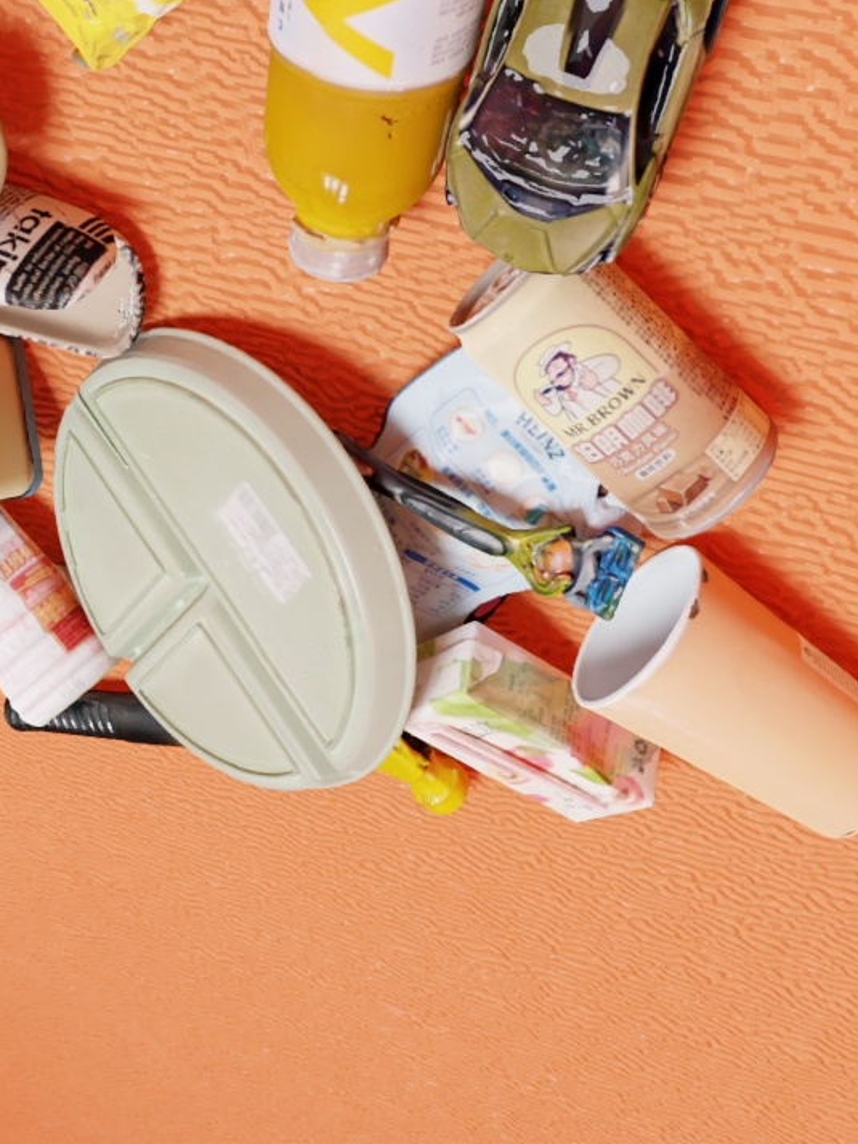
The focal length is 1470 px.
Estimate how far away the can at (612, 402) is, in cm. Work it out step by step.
Endpoints: (493, 262), (737, 507)
Physical span: about 12.5 cm
Span in the image = sqrt((737 - 493)^2 + (507 - 262)^2) = 346 px
Depth = focal length * physical span / span in the image = 1470 * 12.5 / 346 = 53.1 cm
